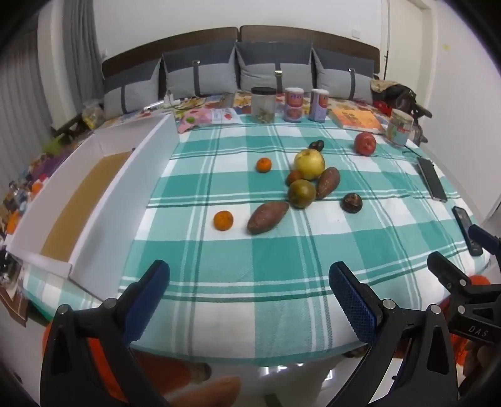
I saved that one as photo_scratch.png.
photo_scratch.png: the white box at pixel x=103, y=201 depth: 0.218 m
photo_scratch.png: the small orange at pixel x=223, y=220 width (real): 0.032 m
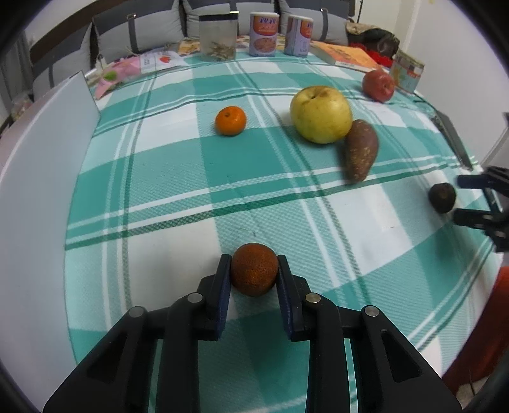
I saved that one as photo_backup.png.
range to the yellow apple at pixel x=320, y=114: 0.156 m
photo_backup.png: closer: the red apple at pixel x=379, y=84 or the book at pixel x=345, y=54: The red apple
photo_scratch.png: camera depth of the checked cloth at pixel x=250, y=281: 0.243 m
